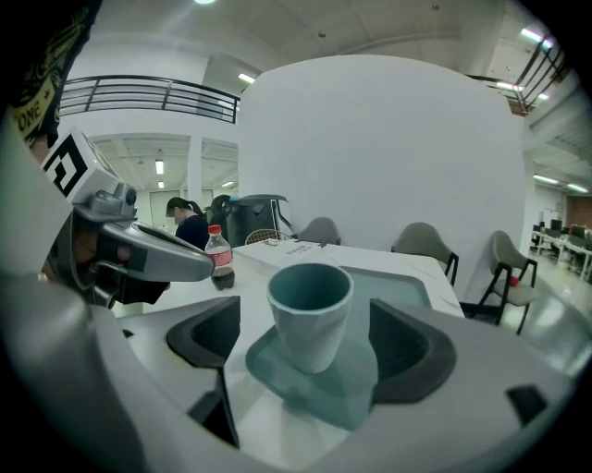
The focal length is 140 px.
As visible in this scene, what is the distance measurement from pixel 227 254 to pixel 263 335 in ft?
0.665

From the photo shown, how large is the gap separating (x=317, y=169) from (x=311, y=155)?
201 millimetres

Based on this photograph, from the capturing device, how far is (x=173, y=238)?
0.130m

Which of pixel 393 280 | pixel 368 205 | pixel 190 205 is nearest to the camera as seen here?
pixel 393 280

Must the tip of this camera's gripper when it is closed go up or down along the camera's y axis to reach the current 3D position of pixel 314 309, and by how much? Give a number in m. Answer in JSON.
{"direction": "down", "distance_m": 0.039}

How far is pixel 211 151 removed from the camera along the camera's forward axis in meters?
2.732

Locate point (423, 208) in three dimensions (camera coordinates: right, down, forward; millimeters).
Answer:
(1030, -205, 933)

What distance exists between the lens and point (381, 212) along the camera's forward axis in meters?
1.165

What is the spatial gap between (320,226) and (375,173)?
77.7 centimetres

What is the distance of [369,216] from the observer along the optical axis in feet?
4.067

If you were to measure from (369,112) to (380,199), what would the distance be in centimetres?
86.8

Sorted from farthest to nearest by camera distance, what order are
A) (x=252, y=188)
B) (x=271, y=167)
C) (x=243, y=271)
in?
1. (x=252, y=188)
2. (x=271, y=167)
3. (x=243, y=271)

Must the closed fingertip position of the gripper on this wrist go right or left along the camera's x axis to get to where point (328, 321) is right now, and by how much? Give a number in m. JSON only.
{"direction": "right", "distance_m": 0.029}

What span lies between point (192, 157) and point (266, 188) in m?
1.534

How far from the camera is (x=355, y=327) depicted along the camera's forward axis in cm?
19.2

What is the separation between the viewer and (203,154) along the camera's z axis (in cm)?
282.9

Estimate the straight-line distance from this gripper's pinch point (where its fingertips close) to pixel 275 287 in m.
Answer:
0.029

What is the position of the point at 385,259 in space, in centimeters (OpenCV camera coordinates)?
(30.7, 9.3, 45.0)

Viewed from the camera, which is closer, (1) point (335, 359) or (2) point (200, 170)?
(1) point (335, 359)

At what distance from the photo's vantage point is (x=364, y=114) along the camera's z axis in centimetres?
104.6

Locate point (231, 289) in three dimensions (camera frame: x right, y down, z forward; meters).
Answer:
(-0.167, 0.141, 0.316)

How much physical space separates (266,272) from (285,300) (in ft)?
0.800

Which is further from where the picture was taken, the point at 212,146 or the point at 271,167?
the point at 212,146

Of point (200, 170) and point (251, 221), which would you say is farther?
point (200, 170)

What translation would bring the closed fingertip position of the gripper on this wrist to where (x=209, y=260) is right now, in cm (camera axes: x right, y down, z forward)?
(-7.6, -2.7, 1.0)

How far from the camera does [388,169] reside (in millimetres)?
1060

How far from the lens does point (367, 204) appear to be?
1.234 meters
